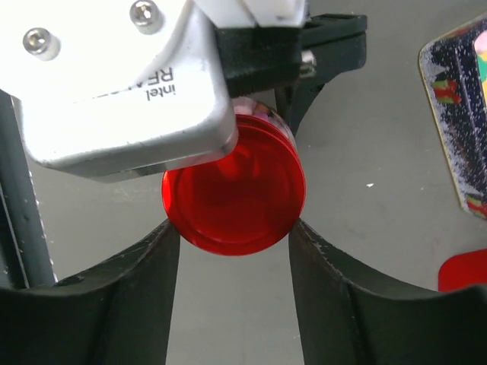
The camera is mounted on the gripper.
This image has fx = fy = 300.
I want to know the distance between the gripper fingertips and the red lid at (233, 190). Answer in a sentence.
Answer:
The distance from the fingertips to the red lid at (233, 190) is 1.0 inches.
